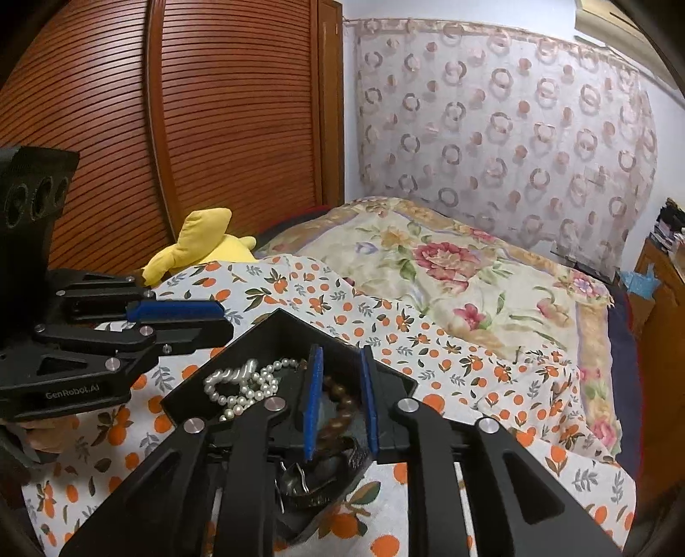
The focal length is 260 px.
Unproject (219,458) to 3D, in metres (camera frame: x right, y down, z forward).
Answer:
(-0.036, 0.049, 0.060)

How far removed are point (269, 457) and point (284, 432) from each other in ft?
0.033

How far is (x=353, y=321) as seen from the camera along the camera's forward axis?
587 mm

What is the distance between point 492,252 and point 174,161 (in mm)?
1205

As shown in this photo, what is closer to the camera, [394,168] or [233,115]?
[233,115]

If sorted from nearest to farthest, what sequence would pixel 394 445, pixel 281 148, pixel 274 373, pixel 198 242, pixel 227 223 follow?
pixel 394 445, pixel 274 373, pixel 198 242, pixel 227 223, pixel 281 148

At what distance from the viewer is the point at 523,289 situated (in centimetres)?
77.8

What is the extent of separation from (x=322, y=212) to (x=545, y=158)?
1.485 m

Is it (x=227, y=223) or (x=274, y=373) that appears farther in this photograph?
(x=227, y=223)

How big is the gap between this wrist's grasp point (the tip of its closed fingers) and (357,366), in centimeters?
6.0

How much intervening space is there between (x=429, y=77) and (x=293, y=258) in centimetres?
171.6

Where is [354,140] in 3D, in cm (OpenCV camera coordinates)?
(11.0, -123.1, 194.4)

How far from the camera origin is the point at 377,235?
1028 millimetres

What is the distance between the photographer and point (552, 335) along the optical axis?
59.1 cm

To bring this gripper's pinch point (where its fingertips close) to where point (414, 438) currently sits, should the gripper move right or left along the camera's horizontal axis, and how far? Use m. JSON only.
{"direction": "right", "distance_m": 0.020}

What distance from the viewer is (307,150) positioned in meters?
1.052

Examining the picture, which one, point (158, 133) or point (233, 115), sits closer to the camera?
point (158, 133)

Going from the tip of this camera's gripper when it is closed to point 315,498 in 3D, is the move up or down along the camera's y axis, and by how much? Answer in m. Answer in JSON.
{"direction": "down", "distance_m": 0.080}

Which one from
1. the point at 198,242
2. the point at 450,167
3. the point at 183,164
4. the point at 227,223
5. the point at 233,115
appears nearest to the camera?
the point at 198,242

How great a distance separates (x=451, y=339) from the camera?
60.3 centimetres

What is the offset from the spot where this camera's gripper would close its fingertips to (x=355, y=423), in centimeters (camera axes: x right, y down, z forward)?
(1.0, 6.6, 5.4)

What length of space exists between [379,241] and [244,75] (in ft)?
2.697

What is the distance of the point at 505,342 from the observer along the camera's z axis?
1.931 feet

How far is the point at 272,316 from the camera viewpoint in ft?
0.696

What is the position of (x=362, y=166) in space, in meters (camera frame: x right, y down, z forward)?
(0.183, -1.024, 2.042)

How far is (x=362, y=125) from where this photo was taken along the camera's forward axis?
5.999 ft

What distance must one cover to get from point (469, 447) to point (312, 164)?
1.232 metres
